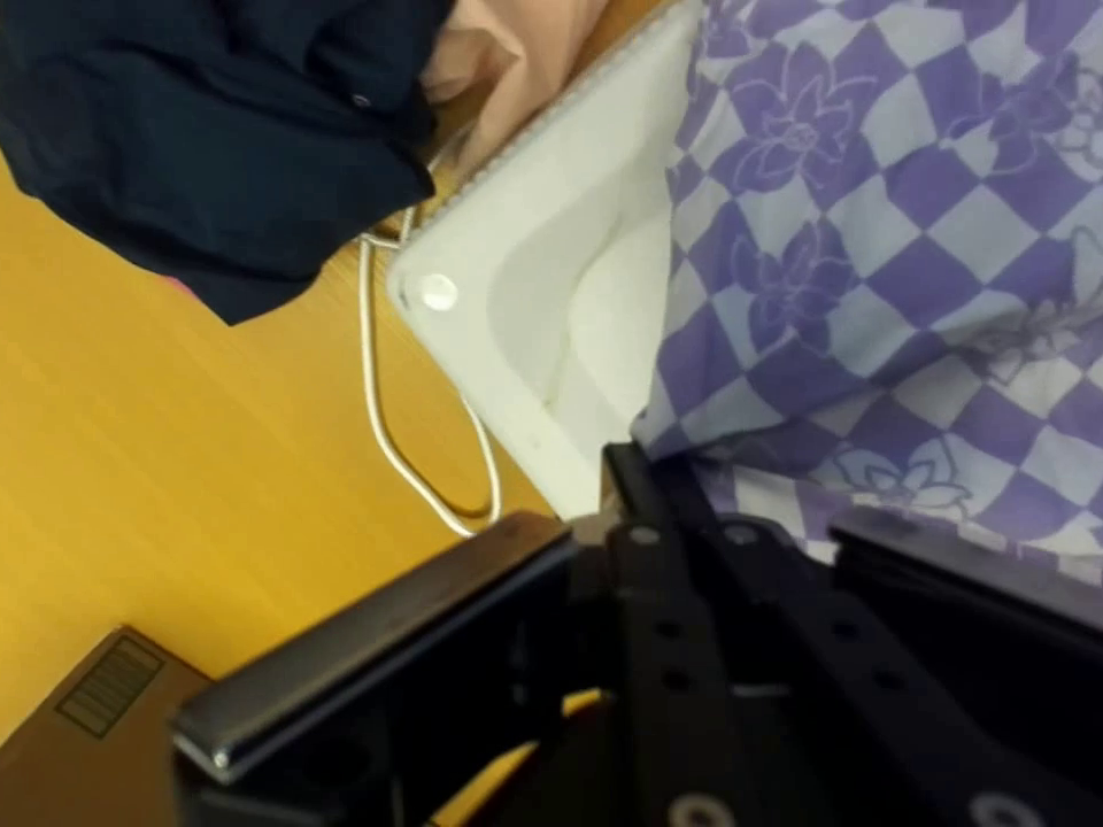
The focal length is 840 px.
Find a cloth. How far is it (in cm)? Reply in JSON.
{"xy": [210, 128], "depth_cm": 34.2}
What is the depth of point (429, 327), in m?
0.288
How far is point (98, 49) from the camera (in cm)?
33.5
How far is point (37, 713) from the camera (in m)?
0.546
